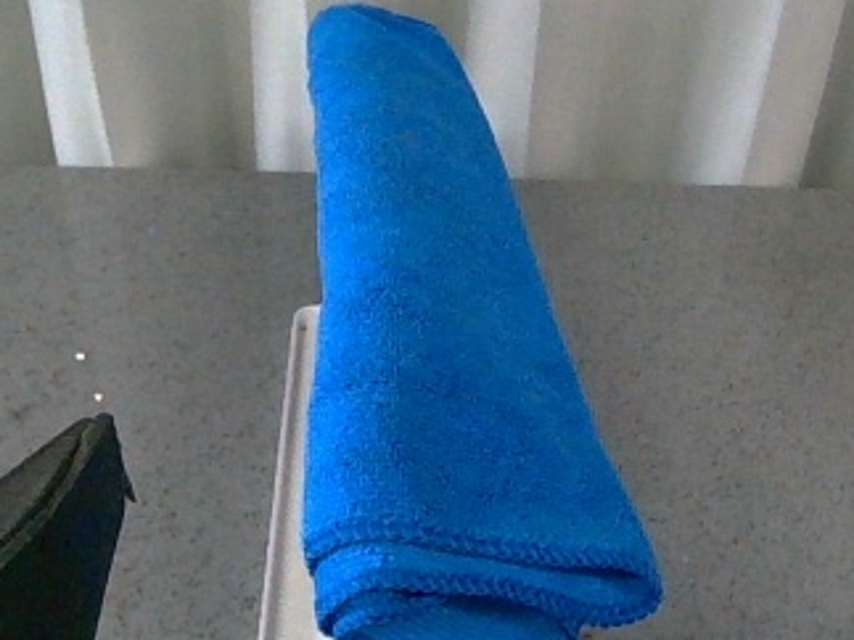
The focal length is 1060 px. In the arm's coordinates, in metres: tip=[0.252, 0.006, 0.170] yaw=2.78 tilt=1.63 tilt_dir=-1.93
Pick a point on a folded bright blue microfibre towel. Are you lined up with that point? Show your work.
Folded bright blue microfibre towel: at (448, 384)
Going straight down, the gripper lands: below the picture
Offset right in the picture ≈ -0.003 m
Offset up in the picture ≈ 0.182 m
Picture right, in the arm's axes = (cos(yaw), sin(yaw)) = (cos(2.78), sin(2.78)) = (-0.935, 0.354)
Picture up, in the arm's axes = (-sin(yaw), cos(yaw)) = (-0.354, -0.935)
Move = offset right × picture right + offset up × picture up = -0.003 × (-0.935, 0.354) + 0.182 × (-0.354, -0.935) = (-0.062, -0.171) m
Goal = tip + move = (0.252, 0.006) + (-0.062, -0.171) = (0.190, -0.165) m
Length of the move = √((-0.062)² + (-0.171)²) = 0.182 m
Lined up (within 0.02 m)? 0.182 ≥ 0.02, so no
